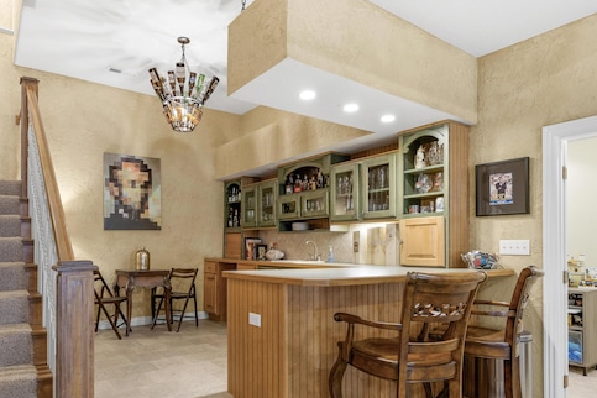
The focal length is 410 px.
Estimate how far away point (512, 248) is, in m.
3.346
